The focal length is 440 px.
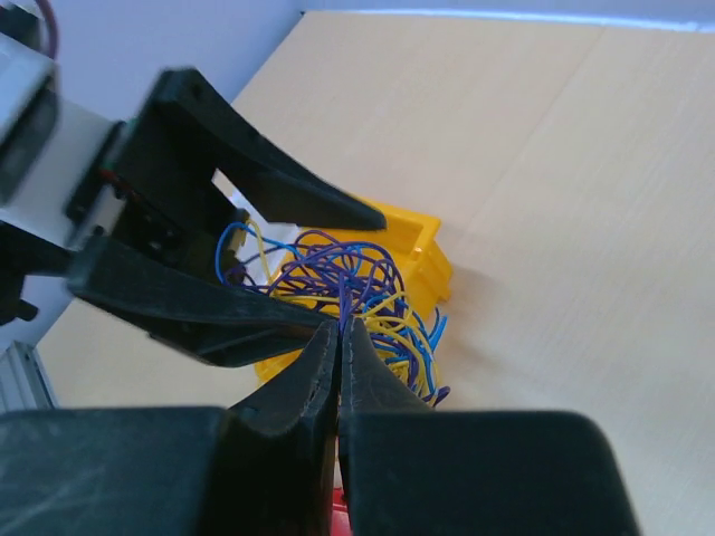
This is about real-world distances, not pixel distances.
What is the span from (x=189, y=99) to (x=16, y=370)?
27.10 inches

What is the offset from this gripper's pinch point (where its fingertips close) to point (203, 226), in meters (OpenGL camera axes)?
(-0.071, 0.041, -0.065)

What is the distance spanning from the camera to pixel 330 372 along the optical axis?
3.80 inches

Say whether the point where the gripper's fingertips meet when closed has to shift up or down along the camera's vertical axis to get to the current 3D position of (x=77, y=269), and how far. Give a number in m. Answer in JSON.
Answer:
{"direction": "up", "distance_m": 0.020}

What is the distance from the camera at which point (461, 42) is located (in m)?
0.526

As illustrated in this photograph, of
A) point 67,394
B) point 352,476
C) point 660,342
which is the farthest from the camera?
point 67,394

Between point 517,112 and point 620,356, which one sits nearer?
point 620,356

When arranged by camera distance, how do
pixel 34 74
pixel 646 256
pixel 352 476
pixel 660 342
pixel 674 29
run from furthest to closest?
pixel 674 29 > pixel 646 256 > pixel 660 342 > pixel 34 74 > pixel 352 476

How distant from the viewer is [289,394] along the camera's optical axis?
0.083 metres

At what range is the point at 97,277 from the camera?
154mm

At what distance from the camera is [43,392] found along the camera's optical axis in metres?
0.607

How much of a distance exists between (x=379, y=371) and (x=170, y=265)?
138mm

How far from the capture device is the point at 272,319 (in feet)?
0.627

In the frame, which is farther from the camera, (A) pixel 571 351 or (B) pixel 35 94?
(A) pixel 571 351

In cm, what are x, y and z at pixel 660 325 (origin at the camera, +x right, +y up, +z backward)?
(20.6, -3.7, -29.9)

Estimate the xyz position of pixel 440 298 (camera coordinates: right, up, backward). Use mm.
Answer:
(70, -24, -381)

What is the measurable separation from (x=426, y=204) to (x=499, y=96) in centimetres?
14.4

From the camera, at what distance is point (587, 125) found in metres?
0.396

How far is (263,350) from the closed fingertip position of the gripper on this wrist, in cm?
8.7

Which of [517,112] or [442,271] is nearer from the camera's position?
[442,271]

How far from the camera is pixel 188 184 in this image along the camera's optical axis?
0.205 meters

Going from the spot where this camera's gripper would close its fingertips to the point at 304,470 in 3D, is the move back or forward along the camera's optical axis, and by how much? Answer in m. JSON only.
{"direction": "back", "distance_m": 0.098}

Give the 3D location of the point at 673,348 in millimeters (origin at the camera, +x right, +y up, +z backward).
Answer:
(208, -52, -290)

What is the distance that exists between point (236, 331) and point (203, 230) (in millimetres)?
52

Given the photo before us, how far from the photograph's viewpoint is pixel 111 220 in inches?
7.02

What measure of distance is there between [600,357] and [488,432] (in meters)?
0.321
